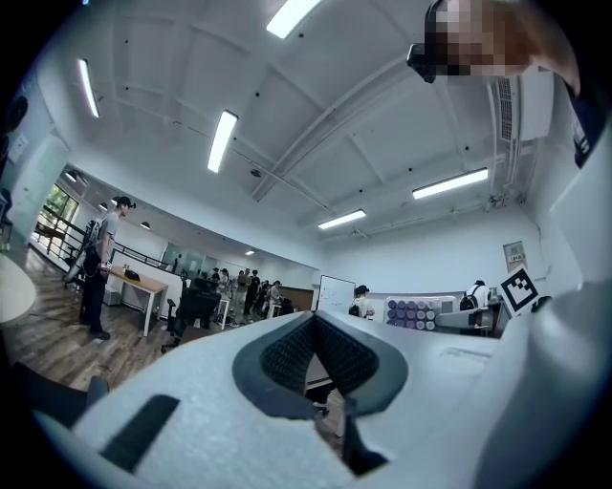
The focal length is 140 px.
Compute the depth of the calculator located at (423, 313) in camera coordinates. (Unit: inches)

8.4 in

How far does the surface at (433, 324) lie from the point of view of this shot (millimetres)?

192 mm

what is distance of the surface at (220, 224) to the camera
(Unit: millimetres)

3078 mm

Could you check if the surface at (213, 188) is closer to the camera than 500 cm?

yes

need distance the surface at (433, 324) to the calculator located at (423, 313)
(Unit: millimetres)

28 mm

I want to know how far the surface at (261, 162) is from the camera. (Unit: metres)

2.718 m

